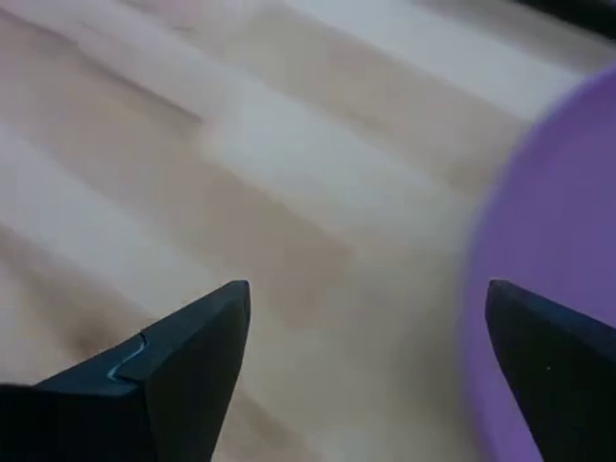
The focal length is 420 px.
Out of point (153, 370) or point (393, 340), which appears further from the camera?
point (393, 340)

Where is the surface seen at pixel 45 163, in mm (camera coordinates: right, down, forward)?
(-131, -34, 218)

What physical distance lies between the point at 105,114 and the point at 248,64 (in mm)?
77

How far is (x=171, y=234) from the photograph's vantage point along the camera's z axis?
193 mm

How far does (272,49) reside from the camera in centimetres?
20.5

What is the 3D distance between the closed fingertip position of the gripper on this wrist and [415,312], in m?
0.059

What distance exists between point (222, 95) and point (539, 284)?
0.534ft

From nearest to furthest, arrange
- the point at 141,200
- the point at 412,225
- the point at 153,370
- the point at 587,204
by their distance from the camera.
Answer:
the point at 153,370
the point at 587,204
the point at 412,225
the point at 141,200

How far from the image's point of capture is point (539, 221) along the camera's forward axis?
0.140m

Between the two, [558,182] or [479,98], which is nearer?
[558,182]

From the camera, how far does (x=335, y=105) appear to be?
0.190 m

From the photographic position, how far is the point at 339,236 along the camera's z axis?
0.573 feet

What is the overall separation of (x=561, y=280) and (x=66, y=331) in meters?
0.205

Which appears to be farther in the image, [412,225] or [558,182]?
[412,225]

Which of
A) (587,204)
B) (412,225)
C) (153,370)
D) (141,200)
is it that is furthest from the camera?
(141,200)

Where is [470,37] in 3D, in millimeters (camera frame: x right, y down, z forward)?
(75, -89, 183)

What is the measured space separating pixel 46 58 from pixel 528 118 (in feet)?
0.815

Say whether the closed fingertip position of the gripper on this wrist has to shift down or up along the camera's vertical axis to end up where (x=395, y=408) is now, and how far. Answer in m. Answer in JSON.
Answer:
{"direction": "down", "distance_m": 0.049}

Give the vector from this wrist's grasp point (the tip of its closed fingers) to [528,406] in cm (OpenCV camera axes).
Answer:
(2.7, 2.0, -2.3)

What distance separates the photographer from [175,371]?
69 mm

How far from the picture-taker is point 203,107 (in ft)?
0.674

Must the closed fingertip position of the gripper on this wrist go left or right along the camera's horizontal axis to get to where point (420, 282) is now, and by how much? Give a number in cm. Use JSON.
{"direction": "right", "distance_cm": 2.5}

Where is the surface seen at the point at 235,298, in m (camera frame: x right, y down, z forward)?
(-0.016, 0.015, 0.094)

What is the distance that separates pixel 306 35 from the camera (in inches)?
7.98

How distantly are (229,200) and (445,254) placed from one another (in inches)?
3.84

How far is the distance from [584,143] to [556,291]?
54 millimetres

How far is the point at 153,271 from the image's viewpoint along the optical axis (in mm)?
190
